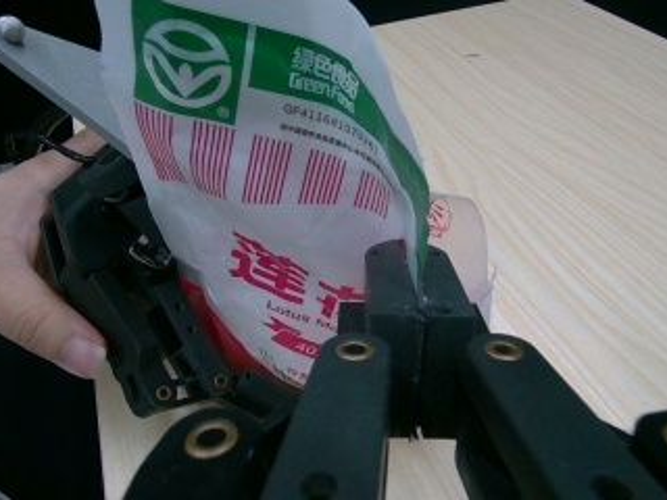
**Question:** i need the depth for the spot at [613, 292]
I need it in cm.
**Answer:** 25.4 cm

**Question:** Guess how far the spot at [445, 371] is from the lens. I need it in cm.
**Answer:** 7.8 cm

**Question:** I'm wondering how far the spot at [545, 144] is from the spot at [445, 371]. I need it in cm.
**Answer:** 33.0 cm

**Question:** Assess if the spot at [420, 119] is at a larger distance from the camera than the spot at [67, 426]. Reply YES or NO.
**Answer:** YES

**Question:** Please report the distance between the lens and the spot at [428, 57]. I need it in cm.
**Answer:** 45.8 cm

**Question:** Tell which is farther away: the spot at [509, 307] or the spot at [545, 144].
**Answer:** The spot at [545, 144]

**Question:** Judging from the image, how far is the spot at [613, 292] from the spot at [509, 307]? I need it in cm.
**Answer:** 6.4 cm

